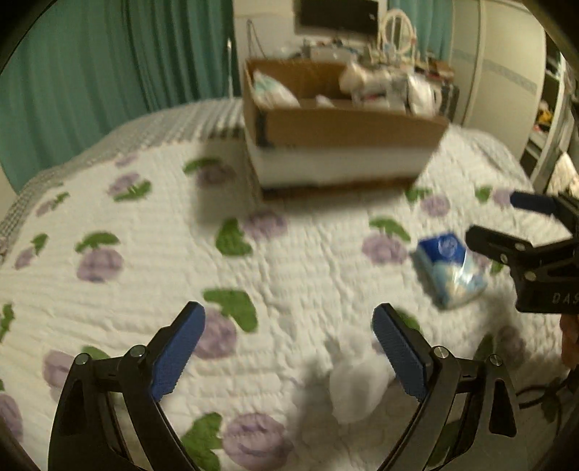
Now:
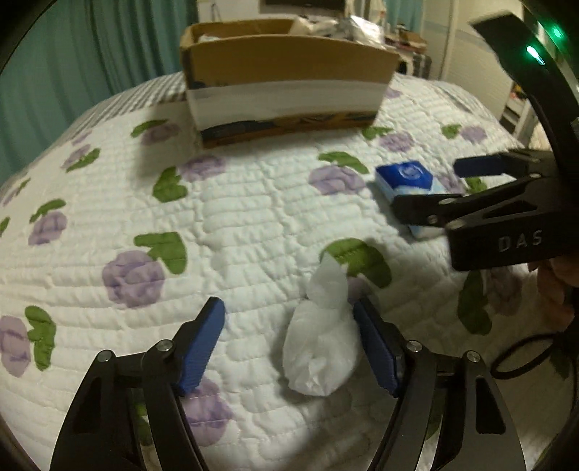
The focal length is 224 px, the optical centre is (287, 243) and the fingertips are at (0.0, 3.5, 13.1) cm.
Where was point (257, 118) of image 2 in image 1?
[318, 182]
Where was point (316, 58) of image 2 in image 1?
[378, 129]
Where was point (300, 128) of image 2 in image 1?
[351, 187]
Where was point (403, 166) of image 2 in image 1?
[441, 239]
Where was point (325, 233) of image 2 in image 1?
[375, 301]
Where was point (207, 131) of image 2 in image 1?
[269, 189]
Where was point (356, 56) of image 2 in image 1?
[412, 127]
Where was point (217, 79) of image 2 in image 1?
[286, 143]
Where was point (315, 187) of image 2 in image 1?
[367, 256]
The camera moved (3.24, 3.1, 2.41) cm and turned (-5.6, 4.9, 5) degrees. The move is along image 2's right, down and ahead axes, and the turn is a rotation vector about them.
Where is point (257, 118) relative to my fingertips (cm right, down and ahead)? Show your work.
Match in image 1: (318, 182)
Lens distortion: too large to triangulate
Depth by eye: about 17.8 cm
Right of the camera: about -2.7 cm
Down from the camera: about -11.3 cm
Offset = (right, down, depth) - fingertips = (-2.7, -11.3, 17.8) - (0.0, 3.5, 13.1) = (-2.7, -14.8, 4.7) cm
Is that point where the fingertips would close? no
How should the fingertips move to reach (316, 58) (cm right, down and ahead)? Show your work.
Match in image 1: (378, 129)
Lens distortion: too large to triangulate
Depth by eye: about 13.8 cm
Right of the camera: about 2.4 cm
Down from the camera: about -15.5 cm
Offset = (right, down, depth) - fingertips = (2.4, -15.5, 13.8) - (0.0, 3.5, 13.1) = (2.4, -19.0, 0.7) cm
Is that point where the fingertips would close? no
